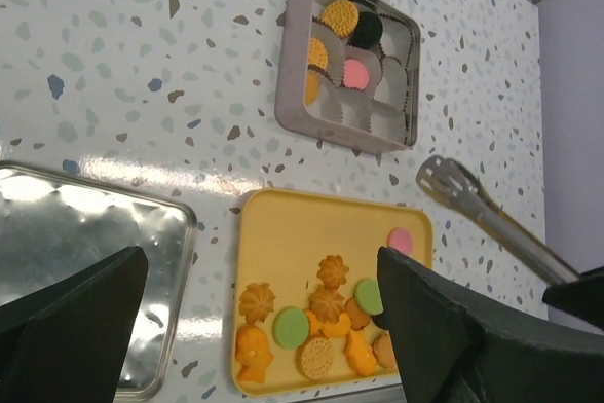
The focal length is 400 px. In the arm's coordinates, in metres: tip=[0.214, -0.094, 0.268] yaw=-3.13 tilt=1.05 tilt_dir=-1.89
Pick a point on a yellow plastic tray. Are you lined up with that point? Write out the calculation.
Yellow plastic tray: at (292, 229)
Going straight down, the gripper lands at: (129, 244)
Gap right in the image ≈ 0.180 m
Gap up in the image ≈ 0.016 m
Image right, in the arm's axes = (cos(yaw), sin(yaw)) = (cos(-3.13), sin(-3.13)) = (-1.000, -0.012)
Image up, in the arm's axes = (-sin(yaw), cos(yaw)) = (0.012, -1.000)
Move = gap right × image right + gap up × image up = 0.180 × (-1.000, -0.012) + 0.016 × (0.012, -1.000) = (-0.180, -0.018) m
Target = tip + move = (0.214, -0.094) + (-0.180, -0.018) = (0.034, -0.112) m
Length of the move = √((-0.180)² + (-0.018)²) = 0.181 m
Lined up (within 0.02 m)? 0.181 ≥ 0.02, so no
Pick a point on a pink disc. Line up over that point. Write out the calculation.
Pink disc: at (400, 240)
Going straight down, the gripper lands at: (129, 244)
Gap right in the image ≈ 0.353 m
Gap up in the image ≈ 0.005 m
Image right, in the arm's axes = (cos(yaw), sin(yaw)) = (cos(-3.13), sin(-3.13)) = (-1.000, -0.012)
Image up, in the arm's axes = (-sin(yaw), cos(yaw)) = (0.012, -1.000)
Move = gap right × image right + gap up × image up = 0.353 × (-1.000, -0.012) + 0.005 × (0.012, -1.000) = (-0.353, -0.009) m
Target = tip + move = (0.214, -0.094) + (-0.353, -0.009) = (-0.139, -0.103) m
Length of the move = √((-0.353)² + (-0.009)²) = 0.353 m
Lined up before the move (within 0.02 m)? 0.353 ≥ 0.02, so no
